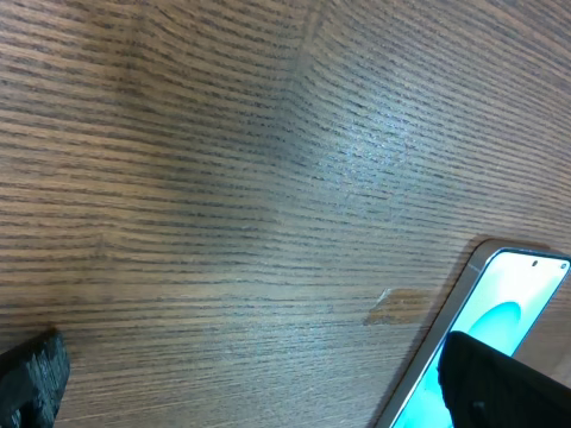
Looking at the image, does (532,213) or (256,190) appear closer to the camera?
(256,190)

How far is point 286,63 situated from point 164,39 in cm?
2.9

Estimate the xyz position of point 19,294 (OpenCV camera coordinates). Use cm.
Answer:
(-6.1, 1.8, 8.4)

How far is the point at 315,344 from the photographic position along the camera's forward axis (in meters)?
0.143

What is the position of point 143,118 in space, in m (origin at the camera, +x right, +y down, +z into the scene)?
(-0.031, -0.021, 0.082)

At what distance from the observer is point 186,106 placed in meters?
0.085

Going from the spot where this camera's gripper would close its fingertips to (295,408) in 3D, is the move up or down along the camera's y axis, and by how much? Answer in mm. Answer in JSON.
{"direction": "down", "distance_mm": 44}

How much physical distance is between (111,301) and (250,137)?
0.055 metres

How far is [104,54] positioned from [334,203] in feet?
0.240

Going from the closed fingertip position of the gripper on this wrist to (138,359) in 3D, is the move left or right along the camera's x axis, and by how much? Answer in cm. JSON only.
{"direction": "left", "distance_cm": 3.4}

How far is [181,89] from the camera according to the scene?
0.083 meters

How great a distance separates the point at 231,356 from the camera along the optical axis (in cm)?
12.5

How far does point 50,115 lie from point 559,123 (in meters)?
0.174

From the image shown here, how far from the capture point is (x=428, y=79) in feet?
0.379

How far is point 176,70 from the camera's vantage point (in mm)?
81

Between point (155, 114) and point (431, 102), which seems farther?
point (431, 102)

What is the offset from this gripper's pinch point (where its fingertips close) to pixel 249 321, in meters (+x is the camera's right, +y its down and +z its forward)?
(-0.004, 0.000, 0.027)

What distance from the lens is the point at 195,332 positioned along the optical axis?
0.372ft

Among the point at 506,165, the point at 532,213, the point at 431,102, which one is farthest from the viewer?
the point at 532,213

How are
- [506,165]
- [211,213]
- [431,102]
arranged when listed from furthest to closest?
[506,165] > [431,102] > [211,213]

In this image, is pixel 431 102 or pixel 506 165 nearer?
pixel 431 102

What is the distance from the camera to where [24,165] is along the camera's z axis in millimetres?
74

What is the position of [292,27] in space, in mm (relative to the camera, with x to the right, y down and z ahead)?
(1, -43, 89)

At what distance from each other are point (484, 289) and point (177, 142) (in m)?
0.144

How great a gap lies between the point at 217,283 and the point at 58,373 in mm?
45

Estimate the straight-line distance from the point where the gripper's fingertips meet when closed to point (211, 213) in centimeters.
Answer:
3.6

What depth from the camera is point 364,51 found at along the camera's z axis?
0.332 ft
